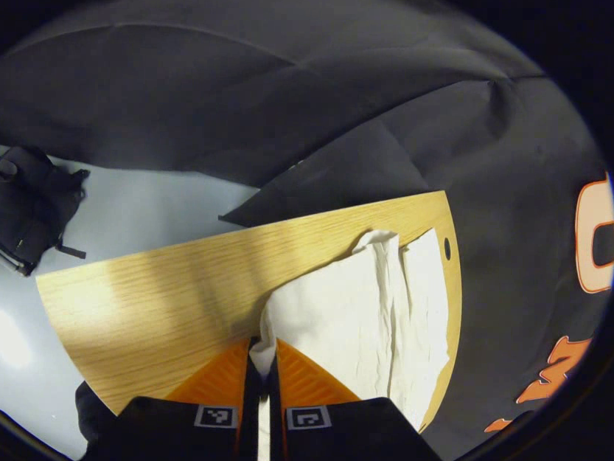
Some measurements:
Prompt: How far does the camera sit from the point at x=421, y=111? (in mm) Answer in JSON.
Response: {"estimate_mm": 417}

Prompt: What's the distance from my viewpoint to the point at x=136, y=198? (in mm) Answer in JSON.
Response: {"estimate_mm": 651}

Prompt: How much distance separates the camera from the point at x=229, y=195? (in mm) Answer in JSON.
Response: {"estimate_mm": 868}

